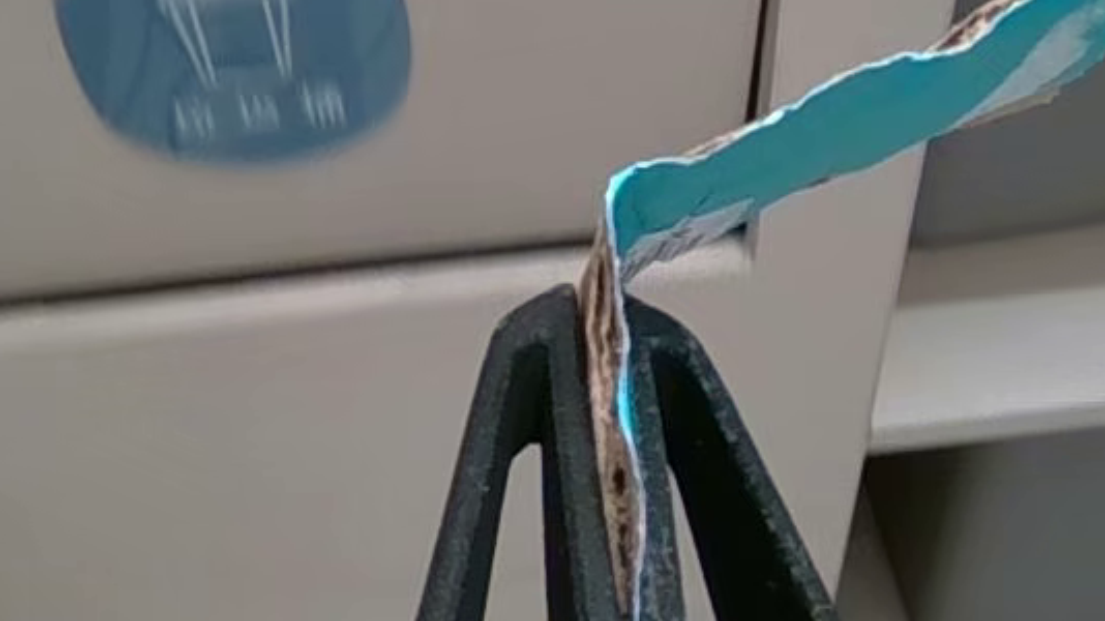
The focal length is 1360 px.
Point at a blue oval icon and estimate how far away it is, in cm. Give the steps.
Position in the image: (230, 11)
Edge pixels: (58, 27), (408, 27)
Apparent size = 408 - 58 = 350 px
Physical size ~ 9.9 cm
Depth = focal length * physical size / apparent size = 1360 * 9.9 / 350 = 38.5 cm
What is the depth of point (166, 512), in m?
0.533
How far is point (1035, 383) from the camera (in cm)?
57.4
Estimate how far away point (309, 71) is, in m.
0.403
